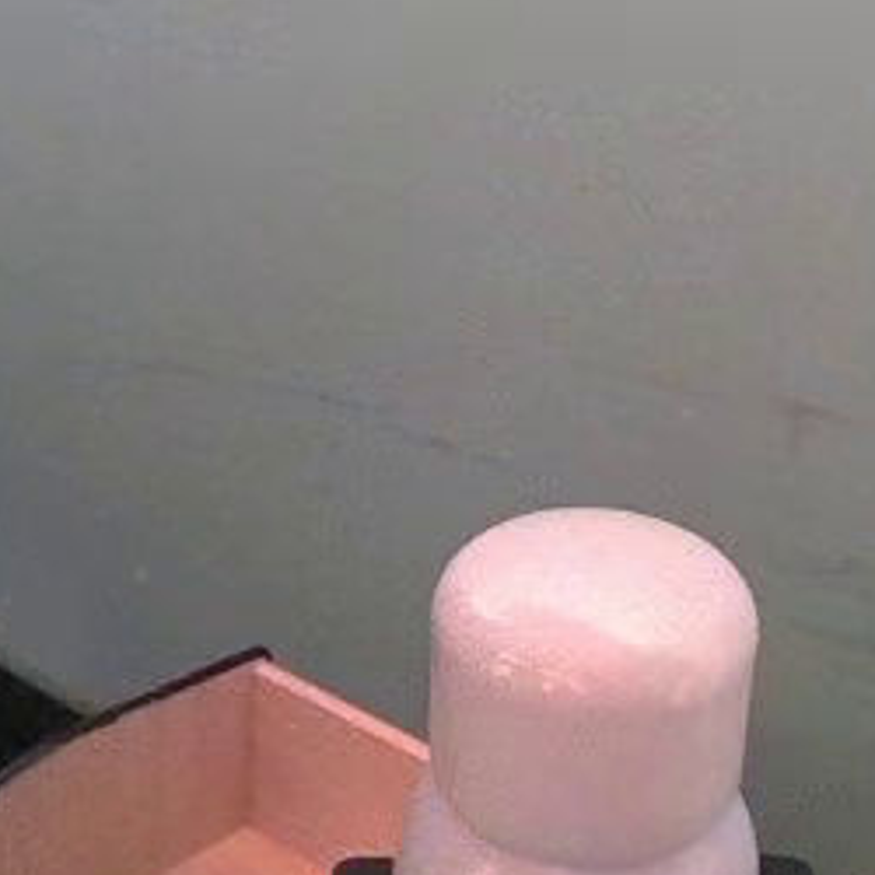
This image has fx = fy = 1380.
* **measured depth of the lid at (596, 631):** 13.3 cm
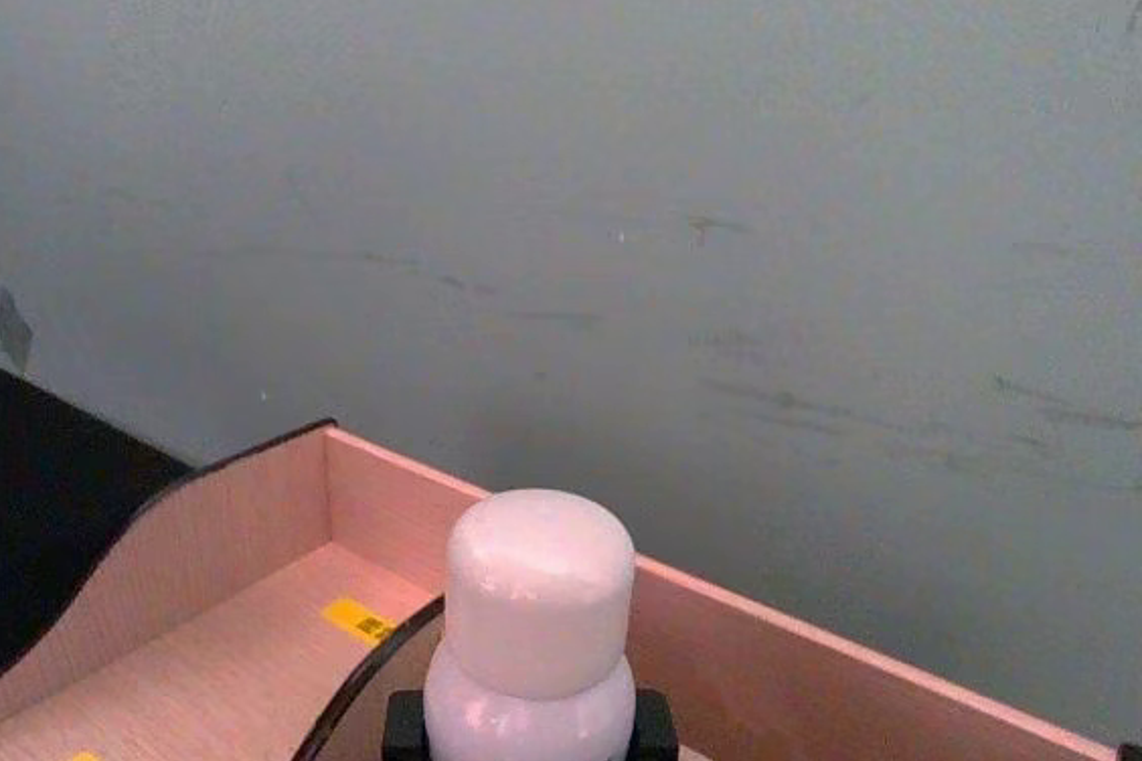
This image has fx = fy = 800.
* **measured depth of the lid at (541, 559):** 13.6 cm
